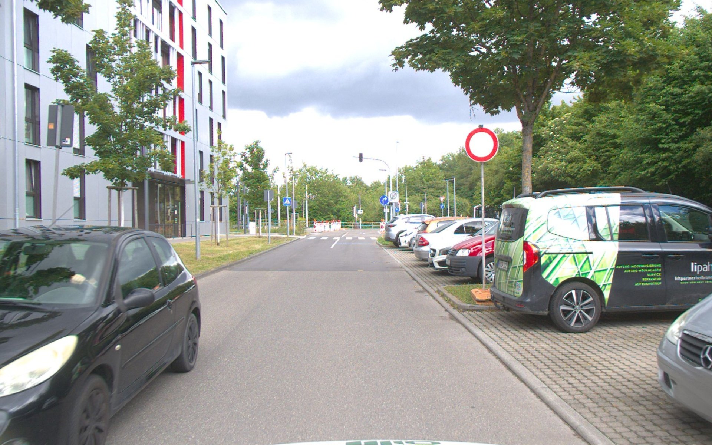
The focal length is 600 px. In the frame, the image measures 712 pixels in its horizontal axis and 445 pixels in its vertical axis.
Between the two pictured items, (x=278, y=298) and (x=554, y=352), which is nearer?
(x=554, y=352)

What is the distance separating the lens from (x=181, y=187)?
134 ft

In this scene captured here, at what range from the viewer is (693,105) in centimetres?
1884

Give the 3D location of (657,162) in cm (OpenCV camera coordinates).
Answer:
(1003, -182, 2034)

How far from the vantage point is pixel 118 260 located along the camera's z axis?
5331 millimetres

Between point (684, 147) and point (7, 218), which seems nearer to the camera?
point (684, 147)

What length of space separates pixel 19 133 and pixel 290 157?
3469cm

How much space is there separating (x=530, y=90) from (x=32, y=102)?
2082 cm

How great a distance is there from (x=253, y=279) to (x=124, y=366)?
37.4 ft

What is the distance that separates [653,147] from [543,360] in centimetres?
1591

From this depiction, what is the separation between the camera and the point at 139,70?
16.6 metres

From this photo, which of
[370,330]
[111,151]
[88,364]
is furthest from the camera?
[111,151]

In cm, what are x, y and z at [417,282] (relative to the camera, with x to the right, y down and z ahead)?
(140, 152, 1502)

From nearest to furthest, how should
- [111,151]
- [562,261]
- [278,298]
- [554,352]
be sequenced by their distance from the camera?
1. [554,352]
2. [562,261]
3. [278,298]
4. [111,151]

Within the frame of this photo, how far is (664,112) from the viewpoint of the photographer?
19.0 m

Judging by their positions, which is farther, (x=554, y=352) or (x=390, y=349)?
(x=390, y=349)

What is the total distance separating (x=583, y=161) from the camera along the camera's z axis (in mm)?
25523

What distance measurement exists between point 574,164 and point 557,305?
19492 mm

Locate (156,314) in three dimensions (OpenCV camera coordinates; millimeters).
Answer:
(-1672, 739, 4879)

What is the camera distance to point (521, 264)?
320 inches

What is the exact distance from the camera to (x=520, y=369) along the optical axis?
20.4ft

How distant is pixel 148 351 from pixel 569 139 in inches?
1004

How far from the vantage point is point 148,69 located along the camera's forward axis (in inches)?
595
